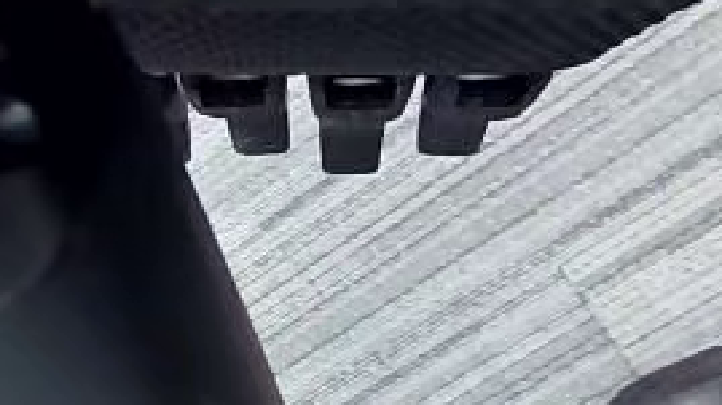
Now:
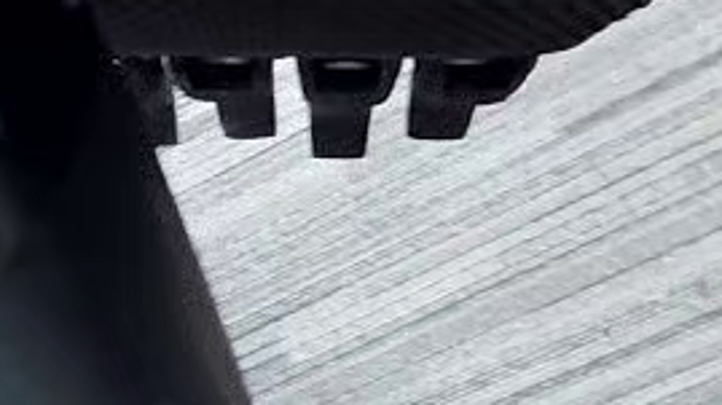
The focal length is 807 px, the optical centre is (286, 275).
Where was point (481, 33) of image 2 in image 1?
on the gripper
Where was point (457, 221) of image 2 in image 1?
hidden
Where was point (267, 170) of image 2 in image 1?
hidden
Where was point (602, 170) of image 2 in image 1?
[290, 260]
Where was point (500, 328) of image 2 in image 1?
out of view
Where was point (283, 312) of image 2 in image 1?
out of view
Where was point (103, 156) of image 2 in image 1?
on the gripper
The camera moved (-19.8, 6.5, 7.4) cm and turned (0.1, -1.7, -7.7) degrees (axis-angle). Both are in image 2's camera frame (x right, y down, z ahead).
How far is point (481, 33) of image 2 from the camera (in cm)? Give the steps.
In image 1: it moves with the camera, so can't triangulate
Depth: about 7.2 cm
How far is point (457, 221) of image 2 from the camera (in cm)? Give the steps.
In image 1: hidden, so can't triangulate
Depth: about 59.4 cm
